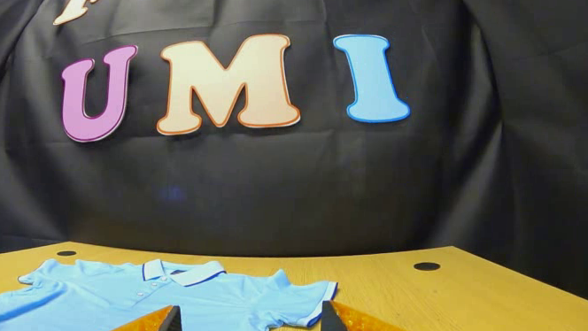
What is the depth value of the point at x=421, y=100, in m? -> about 0.699 metres
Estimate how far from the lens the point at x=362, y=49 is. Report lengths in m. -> about 0.710 metres
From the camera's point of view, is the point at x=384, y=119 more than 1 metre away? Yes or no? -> no
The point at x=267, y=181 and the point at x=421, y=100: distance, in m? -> about 0.481 metres
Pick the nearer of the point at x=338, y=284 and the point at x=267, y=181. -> the point at x=338, y=284
